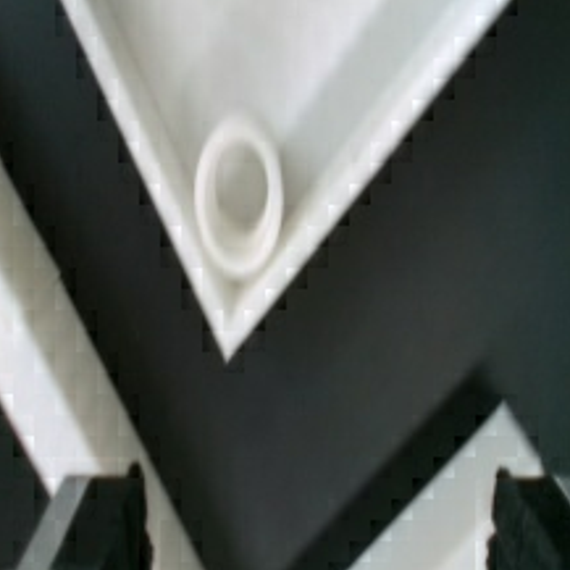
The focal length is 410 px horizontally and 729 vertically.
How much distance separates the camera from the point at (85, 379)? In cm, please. Approx. 17.3 cm.
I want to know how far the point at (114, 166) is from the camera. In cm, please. Approx. 17.7 cm.
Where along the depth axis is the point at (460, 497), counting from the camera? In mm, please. Approx. 191 mm.
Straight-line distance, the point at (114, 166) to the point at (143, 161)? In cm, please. Approx. 3.8 cm.
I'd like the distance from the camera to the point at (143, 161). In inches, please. Approx. 5.8 in.
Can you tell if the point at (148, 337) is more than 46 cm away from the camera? Nope.
